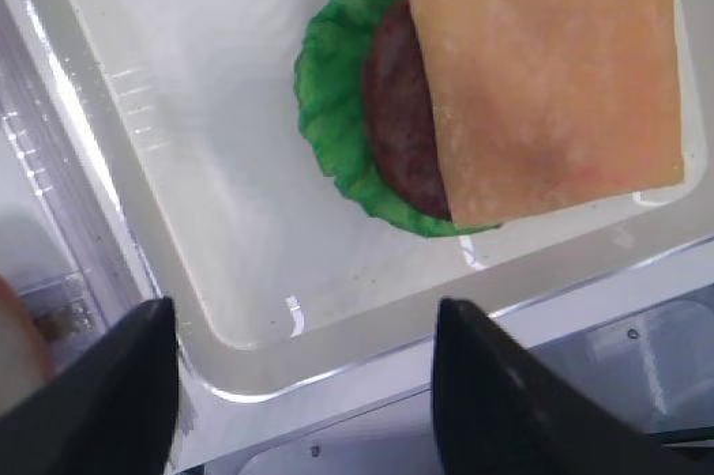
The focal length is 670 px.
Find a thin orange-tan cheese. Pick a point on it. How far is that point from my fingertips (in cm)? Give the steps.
Where the fingertips would meet: at (308, 325), depth ≈ 12.1 cm
Thin orange-tan cheese: at (551, 45), depth ≈ 21.7 cm
Forward = object depth - fingertip depth = 21.7 - 12.1 = 9.6 cm
Right of the fingertips ≈ 7.9 cm
Down from the fingertips ≈ -6.9 cm
Total distance = sqrt(forward^2 + right^2 + down^2) = sqrt(9.6^2 + 7.9^2 + (-6.9)^2) = 14.2 cm
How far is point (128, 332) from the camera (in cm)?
10.1
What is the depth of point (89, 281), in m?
0.277
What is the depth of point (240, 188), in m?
0.274
